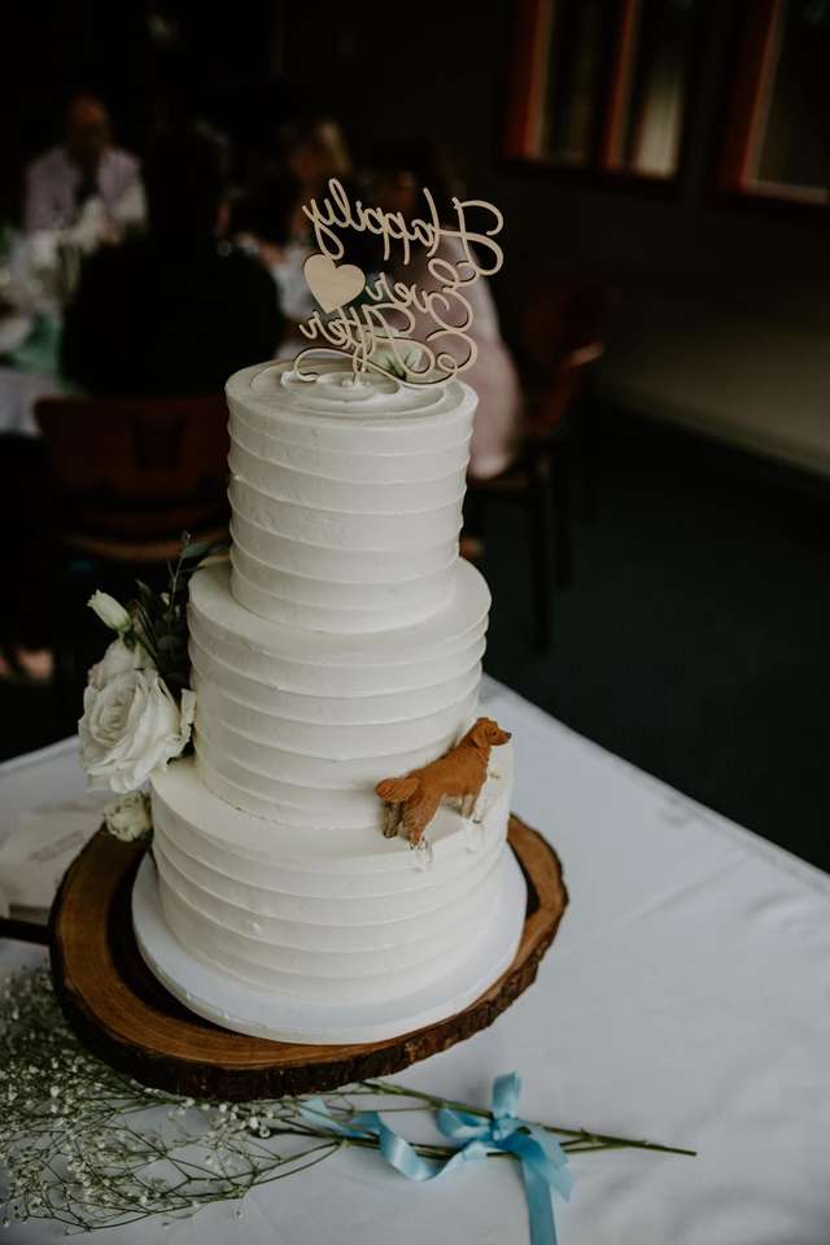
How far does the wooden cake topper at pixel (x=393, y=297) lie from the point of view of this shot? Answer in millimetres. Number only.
1028

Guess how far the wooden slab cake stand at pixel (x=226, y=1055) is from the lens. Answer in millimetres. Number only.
1011

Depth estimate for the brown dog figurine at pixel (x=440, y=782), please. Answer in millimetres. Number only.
1022

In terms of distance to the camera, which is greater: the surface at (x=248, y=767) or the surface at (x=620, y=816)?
surface at (x=620, y=816)

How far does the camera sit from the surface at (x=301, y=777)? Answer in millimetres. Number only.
1028

